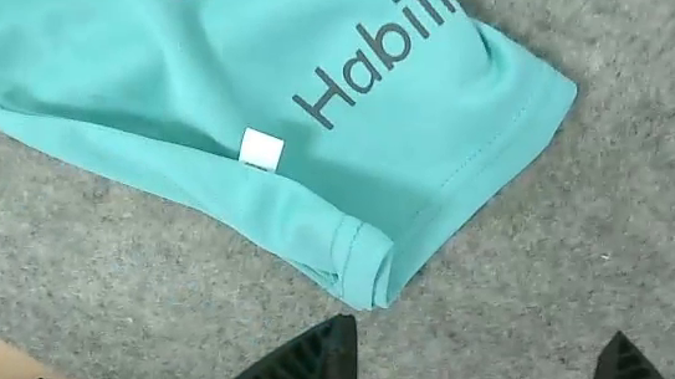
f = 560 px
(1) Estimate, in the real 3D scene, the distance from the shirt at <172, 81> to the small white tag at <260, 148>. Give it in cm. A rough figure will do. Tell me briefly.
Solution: Between the shirt at <172, 81> and the small white tag at <260, 148>, the distance is 4 centimeters.
